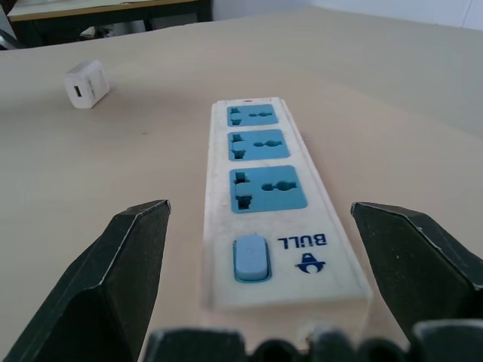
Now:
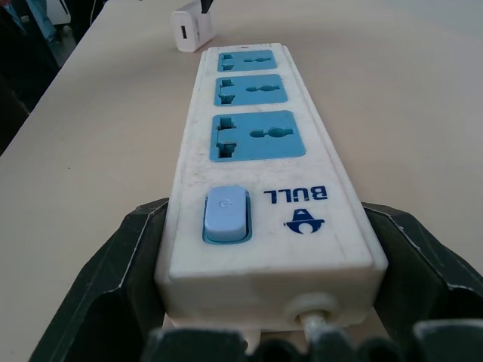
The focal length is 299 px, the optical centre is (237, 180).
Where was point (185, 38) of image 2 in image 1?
[79, 96]
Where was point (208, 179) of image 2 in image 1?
moved
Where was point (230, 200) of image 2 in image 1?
moved
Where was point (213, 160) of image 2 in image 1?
moved
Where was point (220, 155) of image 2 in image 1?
moved
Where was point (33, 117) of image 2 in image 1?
out of view
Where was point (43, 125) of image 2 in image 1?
out of view
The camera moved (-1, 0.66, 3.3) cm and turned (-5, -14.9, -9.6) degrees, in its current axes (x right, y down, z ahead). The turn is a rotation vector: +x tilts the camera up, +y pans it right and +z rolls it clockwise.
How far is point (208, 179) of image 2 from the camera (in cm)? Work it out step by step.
In image 1: it moved, so can't triangulate
Depth ≈ 9.3 cm
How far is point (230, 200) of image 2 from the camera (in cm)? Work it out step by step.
In image 1: it moved, so can't triangulate
Depth ≈ 7.9 cm
